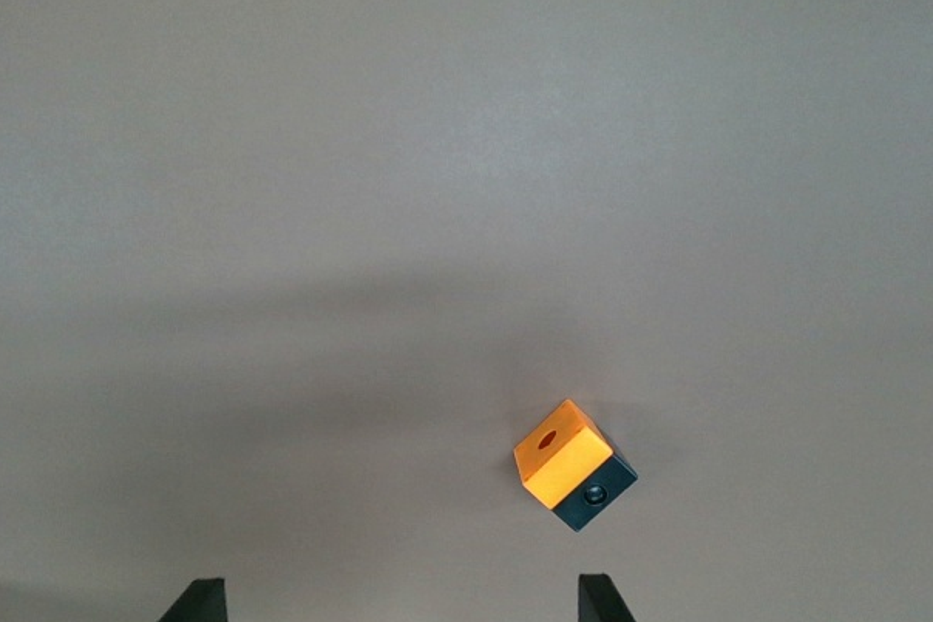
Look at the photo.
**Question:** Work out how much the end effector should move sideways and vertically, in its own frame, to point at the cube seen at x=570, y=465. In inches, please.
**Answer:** You'd move 4.6 inches right and 2.2 inches down.

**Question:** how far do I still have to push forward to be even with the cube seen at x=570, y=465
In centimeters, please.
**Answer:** I'd say 31.4 centimeters.

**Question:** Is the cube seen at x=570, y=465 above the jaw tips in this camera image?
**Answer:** Yes.

